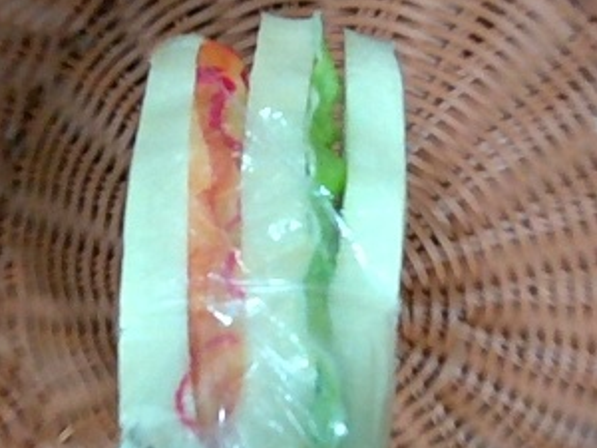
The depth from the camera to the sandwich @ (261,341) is 12.2 cm.
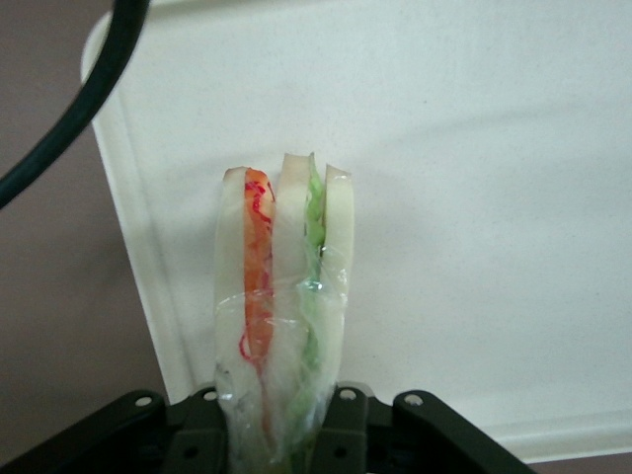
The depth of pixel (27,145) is 19.4 cm.
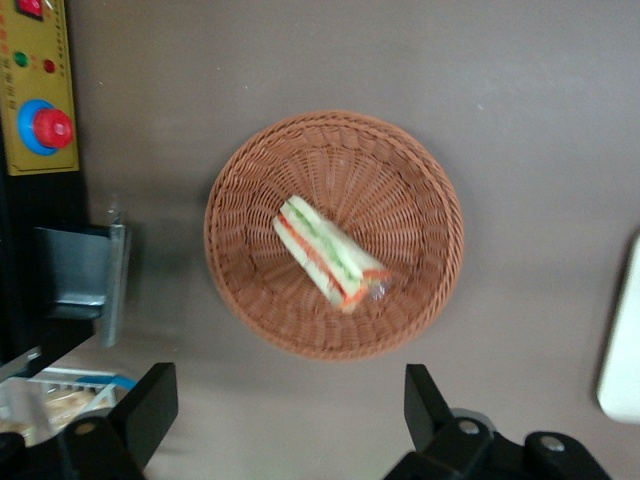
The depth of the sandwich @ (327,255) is 40.0 cm.
